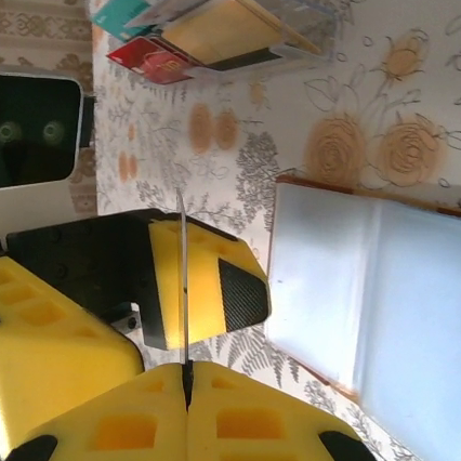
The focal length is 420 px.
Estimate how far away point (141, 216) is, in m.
0.187
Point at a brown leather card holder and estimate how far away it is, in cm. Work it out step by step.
Position in the image: (395, 321)
Edge pixels: (392, 437), (410, 207)
Apparent span = √((410 − 392)² + (437 − 207)²) = 231 px
Real span ≈ 9.6 cm
Depth = focal length × real span / apparent span = 420 × 9.6 / 231 = 17.5 cm
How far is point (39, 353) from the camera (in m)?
0.100
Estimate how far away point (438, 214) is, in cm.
15.2
